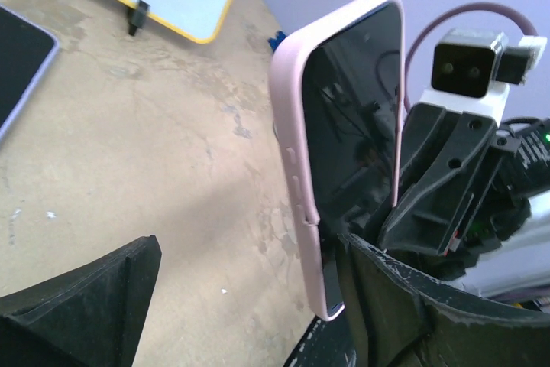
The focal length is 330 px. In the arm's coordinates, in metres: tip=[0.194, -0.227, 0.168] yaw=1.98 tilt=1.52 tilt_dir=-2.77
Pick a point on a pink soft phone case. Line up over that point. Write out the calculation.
Pink soft phone case: at (295, 50)
Where the gripper would land: (248, 242)
Offset right in the image ≈ -0.039 m (as if seen from straight overhead; perspective puts the point's pixel right of the landing spot)
Offset up in the image ≈ 0.018 m
Image right, in the arm's axes = (cos(yaw), sin(yaw)) = (cos(1.98), sin(1.98)) = (-0.398, 0.917)
Image up, in the arm's axes = (-sin(yaw), cos(yaw)) = (-0.917, -0.398)
Move = offset right × image right + offset up × image up = -0.039 × (-0.398, 0.917) + 0.018 × (-0.917, -0.398) = (-0.001, -0.043) m
Target = tip + move = (0.194, -0.227) + (-0.001, -0.043) = (0.193, -0.270) m
Length of the move = √((-0.001)² + (-0.043)²) = 0.043 m
Lined up before the move (within 0.02 m)? 0.043 ≥ 0.02, so no
